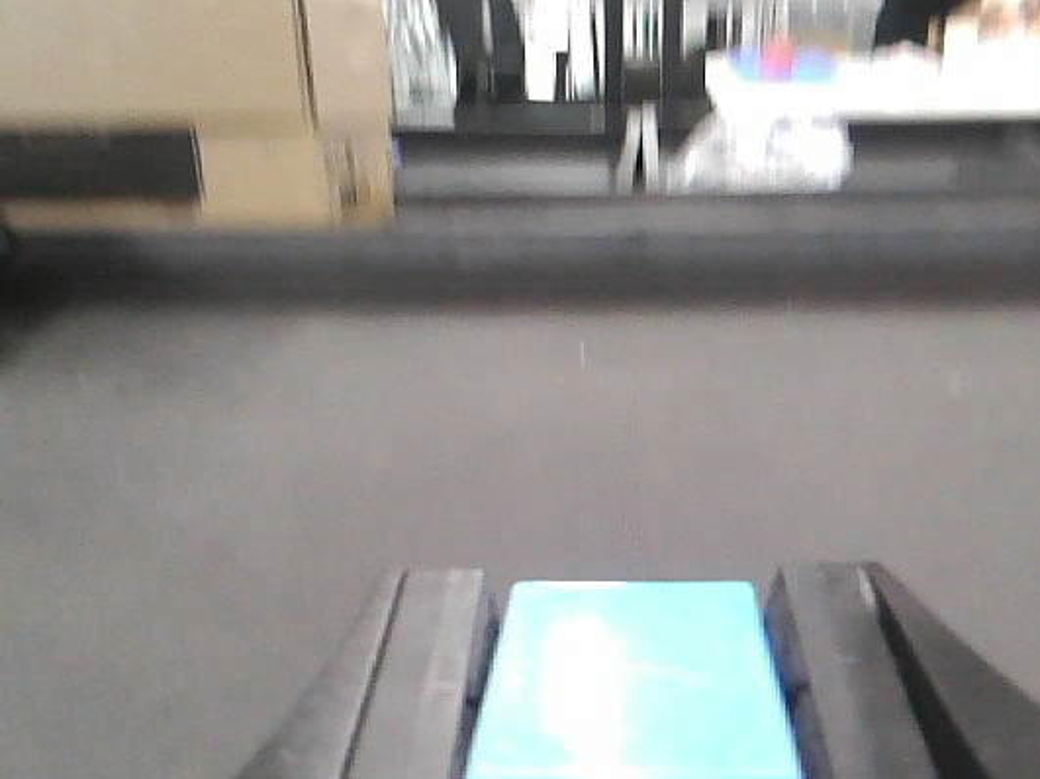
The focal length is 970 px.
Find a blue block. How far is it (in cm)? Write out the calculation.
Location: (633, 748)
Edges: (476, 728), (788, 728)
Apparent size = 788 - 476 = 312 px
Real size ≈ 2.7 cm
Depth = focal length * real size / apparent size = 970 * 2.7 / 312 = 8.4 cm
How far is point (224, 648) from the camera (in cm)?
49.7
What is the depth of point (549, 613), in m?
0.102
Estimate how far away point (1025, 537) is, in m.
0.575
